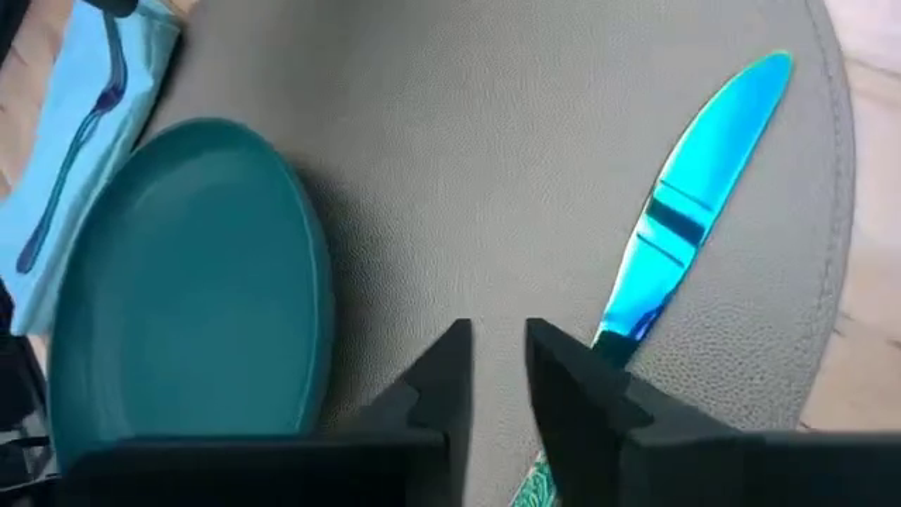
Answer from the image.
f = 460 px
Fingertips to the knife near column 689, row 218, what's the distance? 7.9 centimetres
